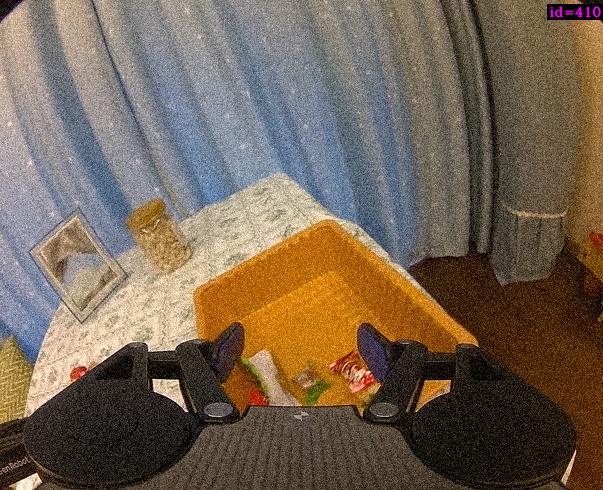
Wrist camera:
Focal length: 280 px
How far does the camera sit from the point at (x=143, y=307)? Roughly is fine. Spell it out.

four hundred seventy-six millimetres

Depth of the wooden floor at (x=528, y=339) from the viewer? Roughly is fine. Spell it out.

eight hundred thirty-nine millimetres

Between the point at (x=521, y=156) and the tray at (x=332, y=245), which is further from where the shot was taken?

the point at (x=521, y=156)

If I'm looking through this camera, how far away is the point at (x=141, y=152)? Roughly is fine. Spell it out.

six hundred fifty-seven millimetres

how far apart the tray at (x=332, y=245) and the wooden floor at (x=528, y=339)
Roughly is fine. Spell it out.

one thousand fifty-six millimetres

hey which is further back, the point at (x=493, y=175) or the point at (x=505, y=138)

the point at (x=493, y=175)

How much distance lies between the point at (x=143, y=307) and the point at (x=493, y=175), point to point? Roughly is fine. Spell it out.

one thousand three hundred thirty millimetres

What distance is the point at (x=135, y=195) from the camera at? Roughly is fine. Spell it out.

six hundred ninety-nine millimetres

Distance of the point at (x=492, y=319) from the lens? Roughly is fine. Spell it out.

nine hundred eighty-one millimetres

